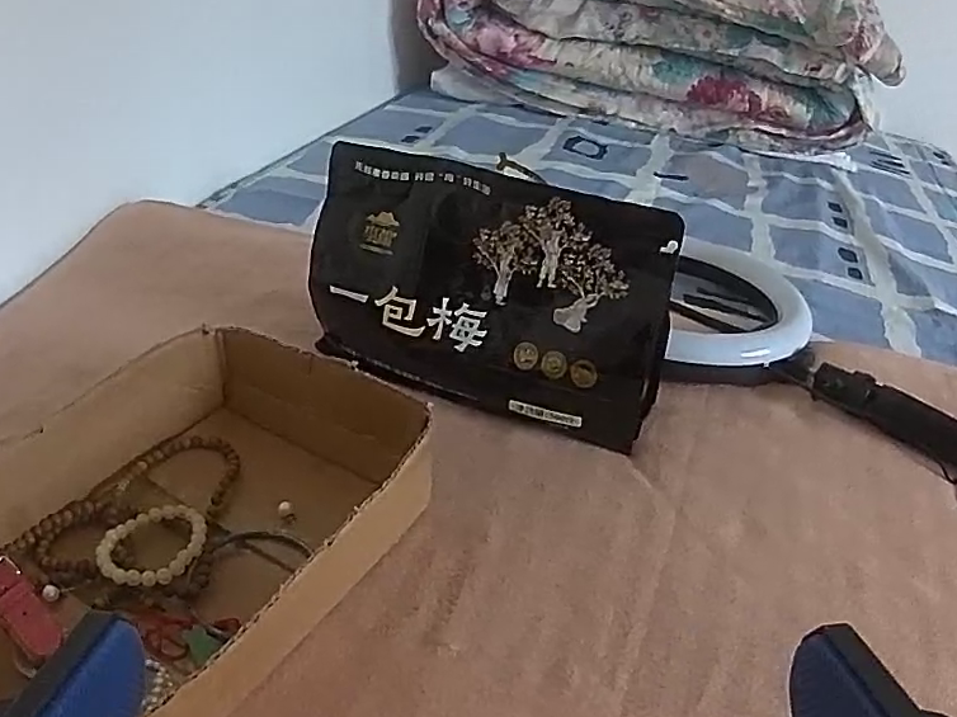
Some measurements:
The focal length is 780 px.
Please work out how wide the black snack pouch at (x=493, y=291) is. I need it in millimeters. Roughly 146 mm.
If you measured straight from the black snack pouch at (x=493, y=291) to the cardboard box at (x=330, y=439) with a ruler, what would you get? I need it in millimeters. Roughly 135 mm.
